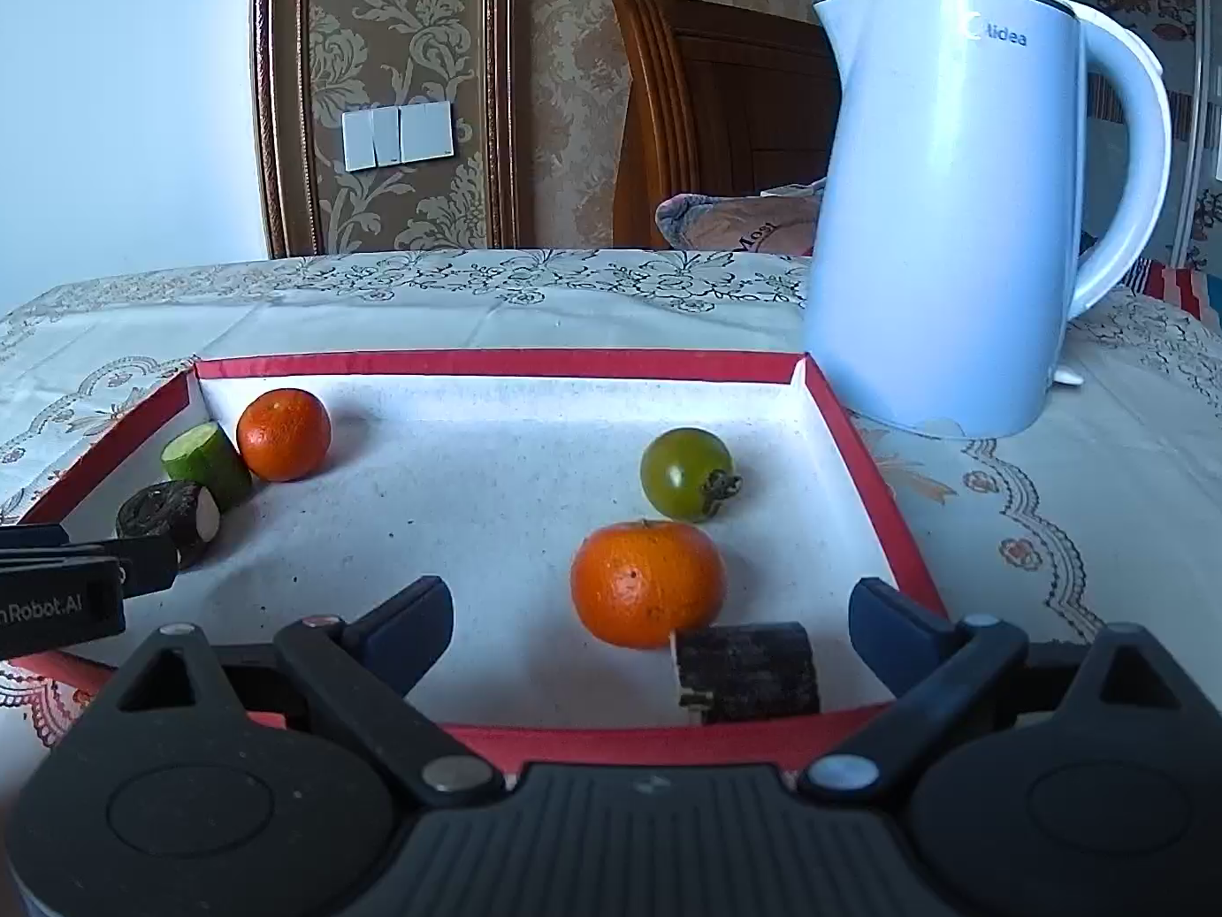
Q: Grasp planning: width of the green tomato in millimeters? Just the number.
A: 34
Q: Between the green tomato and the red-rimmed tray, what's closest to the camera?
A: green tomato
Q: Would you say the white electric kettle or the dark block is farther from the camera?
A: white electric kettle
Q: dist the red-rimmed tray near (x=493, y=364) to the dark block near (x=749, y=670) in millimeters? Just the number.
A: 198
